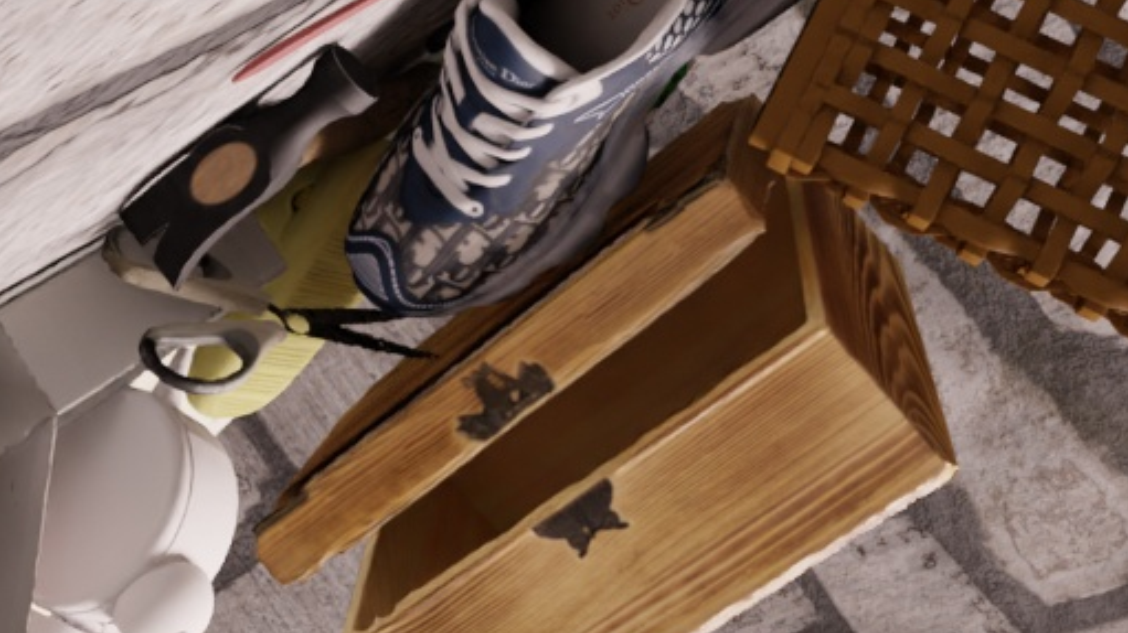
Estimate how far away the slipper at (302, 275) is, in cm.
111.6
